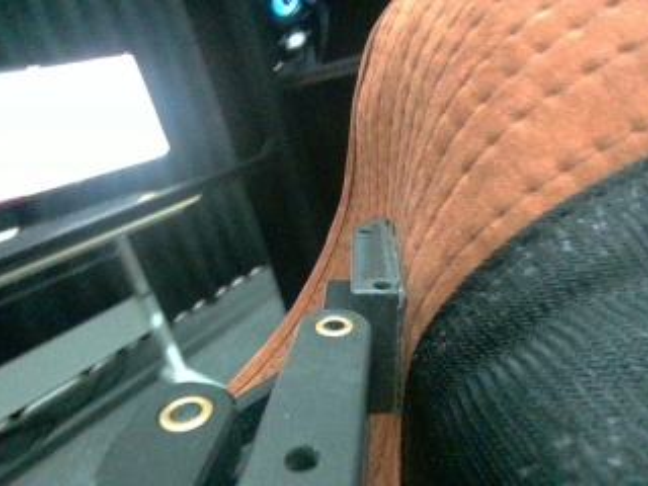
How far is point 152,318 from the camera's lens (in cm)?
169.6

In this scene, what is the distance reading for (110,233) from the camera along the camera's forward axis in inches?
42.90

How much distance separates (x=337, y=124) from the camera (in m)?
1.312

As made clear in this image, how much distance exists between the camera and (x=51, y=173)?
141.1 centimetres

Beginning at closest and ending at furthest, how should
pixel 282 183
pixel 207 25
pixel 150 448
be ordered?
1. pixel 150 448
2. pixel 207 25
3. pixel 282 183

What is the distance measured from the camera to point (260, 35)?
3.934 feet

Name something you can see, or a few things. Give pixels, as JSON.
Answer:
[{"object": "rust-brown suede hat brim", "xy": [537, 142]}]

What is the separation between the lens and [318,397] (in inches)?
2.52

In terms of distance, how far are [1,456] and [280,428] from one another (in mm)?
2098

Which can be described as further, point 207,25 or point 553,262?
point 207,25

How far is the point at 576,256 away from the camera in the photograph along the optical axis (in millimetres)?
58

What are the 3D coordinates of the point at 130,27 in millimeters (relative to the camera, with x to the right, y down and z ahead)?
(-838, -940, 1972)

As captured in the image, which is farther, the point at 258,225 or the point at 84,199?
the point at 84,199

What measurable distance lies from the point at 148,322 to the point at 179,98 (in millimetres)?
1087

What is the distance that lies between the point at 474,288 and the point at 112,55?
66.31 inches

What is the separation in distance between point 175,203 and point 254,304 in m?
1.159

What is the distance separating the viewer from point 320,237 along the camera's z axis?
1468 mm

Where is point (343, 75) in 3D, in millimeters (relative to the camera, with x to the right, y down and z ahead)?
(53, -444, 1167)
